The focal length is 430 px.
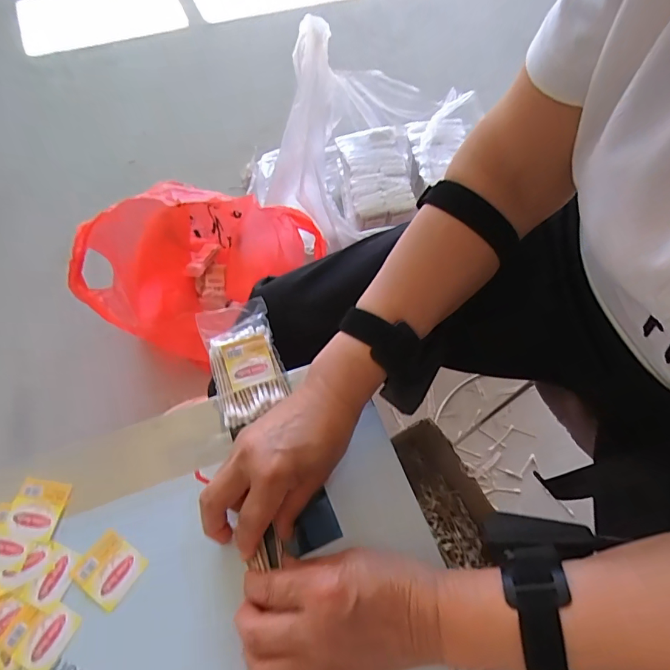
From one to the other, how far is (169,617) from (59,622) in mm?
74

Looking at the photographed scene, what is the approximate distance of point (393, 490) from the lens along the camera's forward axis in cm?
35.1

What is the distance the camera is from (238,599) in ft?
1.05

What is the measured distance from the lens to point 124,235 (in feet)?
2.63

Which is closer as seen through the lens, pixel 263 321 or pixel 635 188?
pixel 635 188

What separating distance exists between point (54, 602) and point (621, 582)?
0.37 meters

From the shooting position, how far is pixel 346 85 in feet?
2.52

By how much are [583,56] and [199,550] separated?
0.40 meters

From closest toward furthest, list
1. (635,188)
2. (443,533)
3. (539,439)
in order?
(635,188)
(443,533)
(539,439)

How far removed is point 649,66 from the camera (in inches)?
7.32

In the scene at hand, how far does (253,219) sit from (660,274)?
2.086 ft

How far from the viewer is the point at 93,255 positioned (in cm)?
79.3

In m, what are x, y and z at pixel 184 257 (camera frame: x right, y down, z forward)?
(-0.323, -0.167, 0.927)

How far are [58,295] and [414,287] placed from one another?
51.21 inches

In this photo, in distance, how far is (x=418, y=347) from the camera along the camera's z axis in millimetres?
340

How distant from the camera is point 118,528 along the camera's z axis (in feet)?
1.08

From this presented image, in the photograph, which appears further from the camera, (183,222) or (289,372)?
(183,222)

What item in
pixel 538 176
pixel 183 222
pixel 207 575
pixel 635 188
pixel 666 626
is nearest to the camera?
pixel 635 188

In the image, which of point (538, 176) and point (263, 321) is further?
point (263, 321)

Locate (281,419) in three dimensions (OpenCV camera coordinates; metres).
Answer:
(-0.038, 0.060, 0.310)

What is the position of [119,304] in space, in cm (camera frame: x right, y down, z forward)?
(-39.0, -5.5, 78.6)

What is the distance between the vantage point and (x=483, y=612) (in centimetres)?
25.8

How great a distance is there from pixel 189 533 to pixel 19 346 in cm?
132.8
